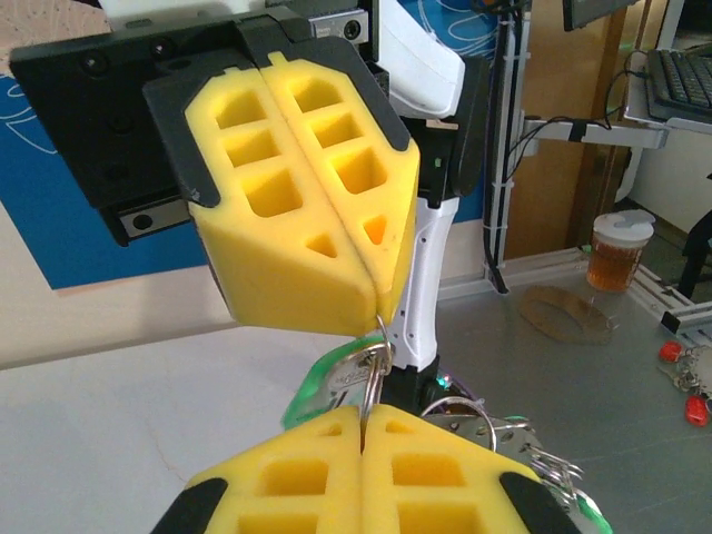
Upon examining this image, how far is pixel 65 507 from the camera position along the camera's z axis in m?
0.550

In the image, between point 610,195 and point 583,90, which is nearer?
point 583,90

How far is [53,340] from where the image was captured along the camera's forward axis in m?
0.797

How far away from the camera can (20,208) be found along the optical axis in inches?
26.14

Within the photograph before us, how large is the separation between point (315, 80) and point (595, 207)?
1128 millimetres

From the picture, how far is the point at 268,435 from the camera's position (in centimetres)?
61.3

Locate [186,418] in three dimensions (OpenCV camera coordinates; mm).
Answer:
(-254, 228, 650)

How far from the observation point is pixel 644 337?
2.310 feet

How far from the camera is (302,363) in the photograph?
72.5 cm

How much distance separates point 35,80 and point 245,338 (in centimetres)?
72.2

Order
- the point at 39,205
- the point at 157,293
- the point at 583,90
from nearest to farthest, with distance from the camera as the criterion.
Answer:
the point at 39,205 < the point at 157,293 < the point at 583,90

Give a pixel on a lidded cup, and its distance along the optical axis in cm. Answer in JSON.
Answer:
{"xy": [613, 251], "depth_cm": 75.2}

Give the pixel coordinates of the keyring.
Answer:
[379, 367]

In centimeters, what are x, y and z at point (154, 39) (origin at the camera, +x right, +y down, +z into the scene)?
(-4.9, -5.4, 10.4)

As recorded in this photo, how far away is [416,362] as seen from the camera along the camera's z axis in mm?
482

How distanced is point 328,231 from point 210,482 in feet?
0.151

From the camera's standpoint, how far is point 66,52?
97mm

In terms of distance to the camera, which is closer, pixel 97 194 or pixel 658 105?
pixel 97 194

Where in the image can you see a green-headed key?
(317, 384)

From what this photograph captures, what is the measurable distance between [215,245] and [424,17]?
65.7cm
